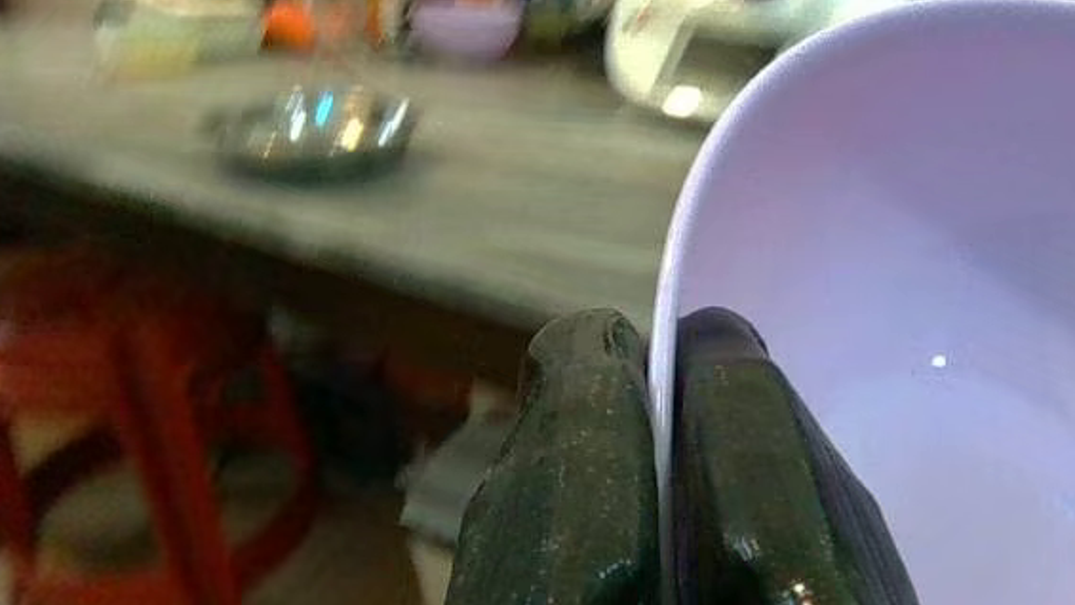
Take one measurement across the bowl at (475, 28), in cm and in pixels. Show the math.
Real size ≈ 12.9 cm
Endpoints: (411, 25), (517, 31)
Size in the image = √((517 − 411)² + (31 − 25)²) = 106 px
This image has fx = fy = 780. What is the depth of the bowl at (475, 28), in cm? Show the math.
Distance = focal length × real size ÷ size in the image = 780 × 12.9 ÷ 106 = 94.9 cm
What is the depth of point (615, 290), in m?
0.404
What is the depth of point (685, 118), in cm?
72.5
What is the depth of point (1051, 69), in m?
0.123
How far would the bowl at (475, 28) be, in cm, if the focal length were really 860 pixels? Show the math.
Distance = focal length × real size ÷ size in the image = 860 × 12.9 ÷ 106 = 104.7 cm
